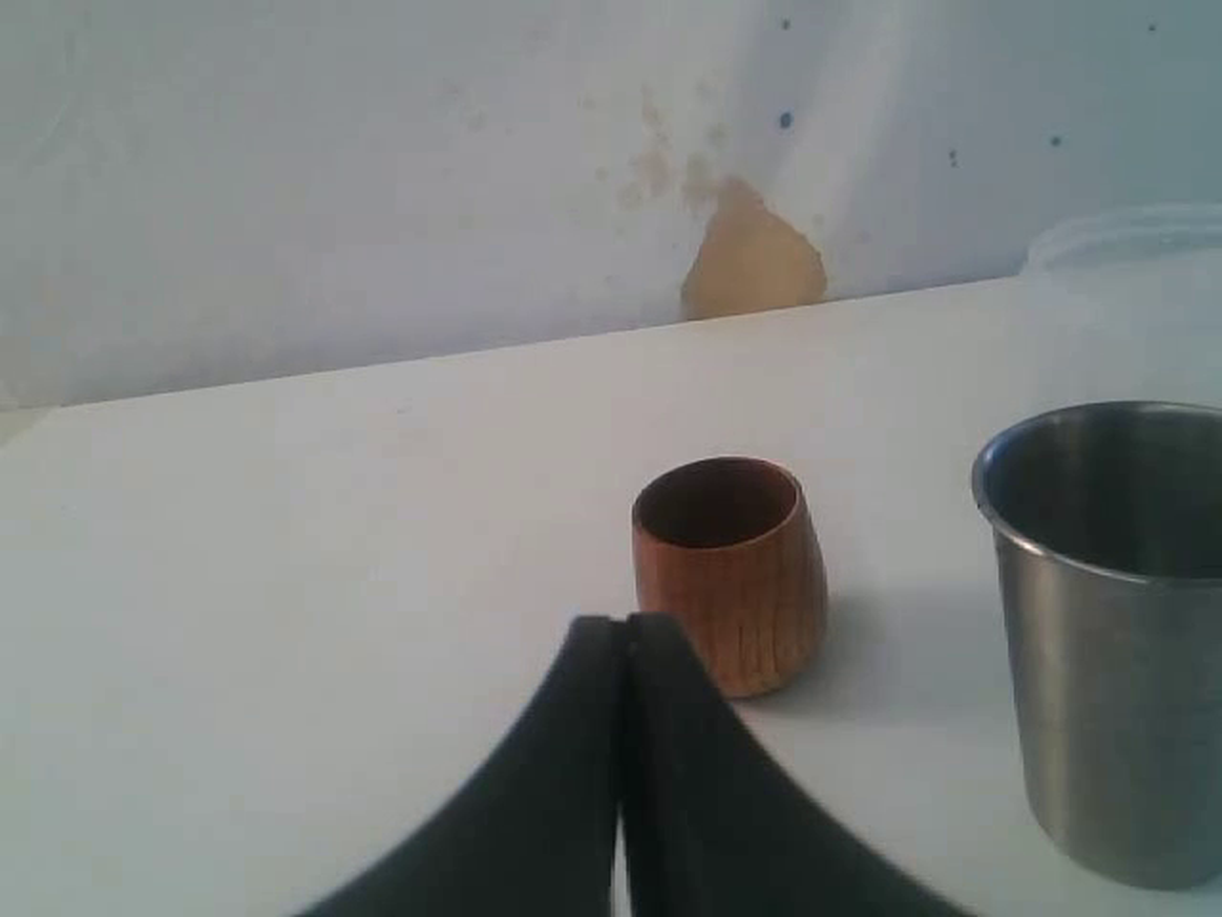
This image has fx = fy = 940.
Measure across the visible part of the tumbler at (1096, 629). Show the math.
True span ~ 13.1 cm
Endpoints: (1096, 404), (1096, 872)
Span in pixels = 872 - 404 = 468 px
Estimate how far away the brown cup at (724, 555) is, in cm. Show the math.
True span ~ 9.0 cm
Endpoints: (706, 461), (753, 695)
Span in pixels = sqrt((753 - 706)**2 + (695 - 461)**2) = 239 px
Depth = focal length * true span / span in pixels = 940 * 9.0 / 239 = 35.4 cm
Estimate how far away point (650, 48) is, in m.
0.645
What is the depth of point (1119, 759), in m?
0.240
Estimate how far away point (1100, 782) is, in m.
0.248
